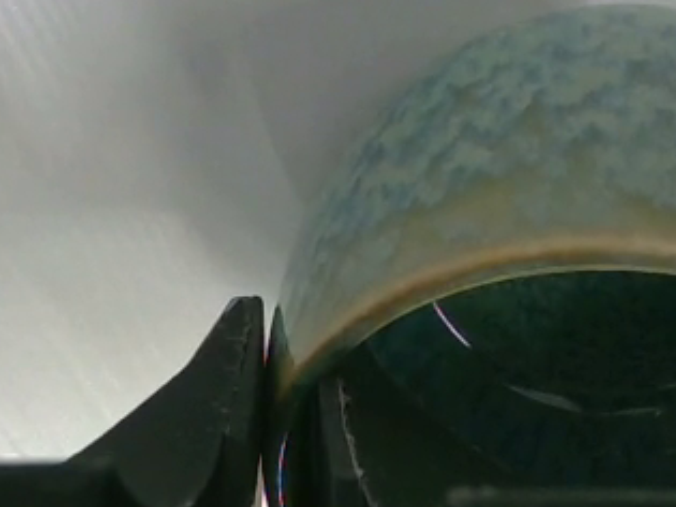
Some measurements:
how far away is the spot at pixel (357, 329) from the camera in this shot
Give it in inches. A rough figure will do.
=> 4 in
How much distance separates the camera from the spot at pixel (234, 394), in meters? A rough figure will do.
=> 0.10 m
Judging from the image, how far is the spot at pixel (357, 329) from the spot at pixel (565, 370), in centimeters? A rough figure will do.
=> 8 cm
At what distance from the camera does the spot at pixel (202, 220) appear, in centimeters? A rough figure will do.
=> 17 cm
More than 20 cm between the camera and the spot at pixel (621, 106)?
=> no
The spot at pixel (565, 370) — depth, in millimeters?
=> 169 mm
